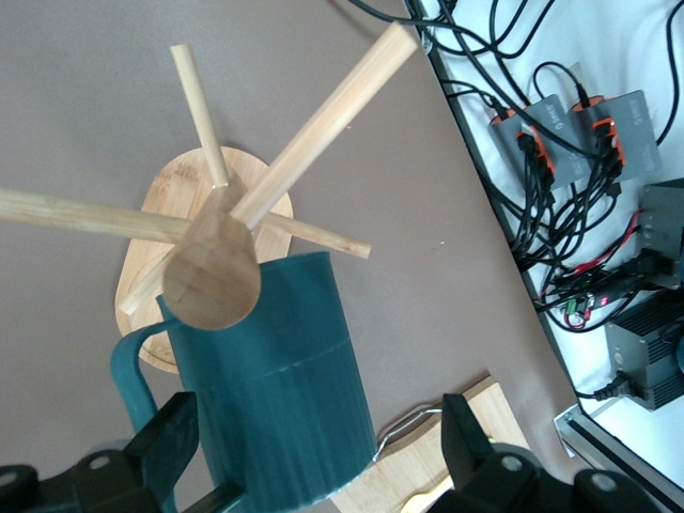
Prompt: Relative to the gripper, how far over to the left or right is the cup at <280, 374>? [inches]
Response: 0.5 to the left

